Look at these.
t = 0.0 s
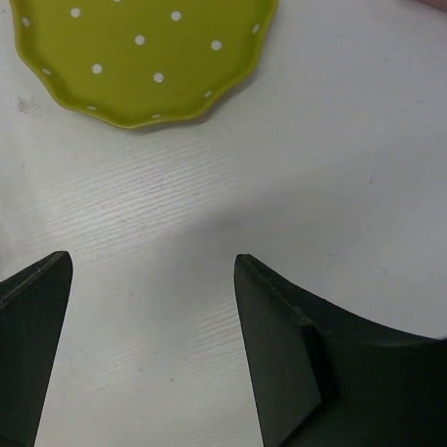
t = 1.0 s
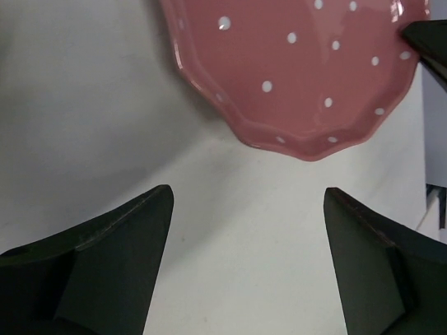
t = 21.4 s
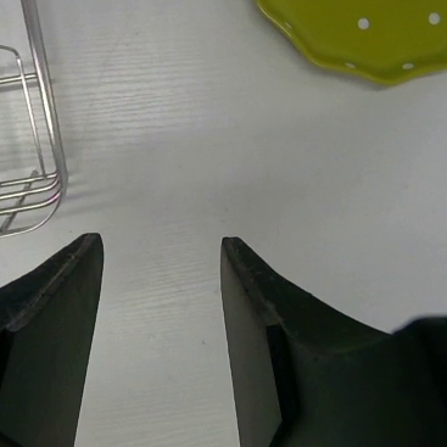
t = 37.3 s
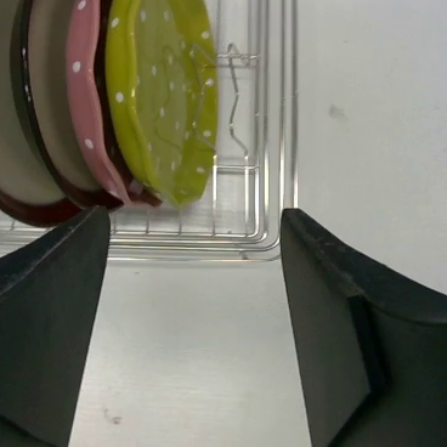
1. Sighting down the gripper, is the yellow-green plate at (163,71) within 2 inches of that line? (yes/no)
No
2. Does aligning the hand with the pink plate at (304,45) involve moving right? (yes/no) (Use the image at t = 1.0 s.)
Yes
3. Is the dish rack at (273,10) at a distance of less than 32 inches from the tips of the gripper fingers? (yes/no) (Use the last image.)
Yes
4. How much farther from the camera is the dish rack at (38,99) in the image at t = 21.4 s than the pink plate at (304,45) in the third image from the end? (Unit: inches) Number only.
4.5
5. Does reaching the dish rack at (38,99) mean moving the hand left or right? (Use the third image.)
left
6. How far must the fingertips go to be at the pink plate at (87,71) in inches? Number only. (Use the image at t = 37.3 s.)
6.3
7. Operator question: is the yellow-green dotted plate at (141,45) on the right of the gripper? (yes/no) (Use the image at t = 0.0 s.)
No
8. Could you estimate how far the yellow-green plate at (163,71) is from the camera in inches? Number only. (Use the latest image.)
14.0
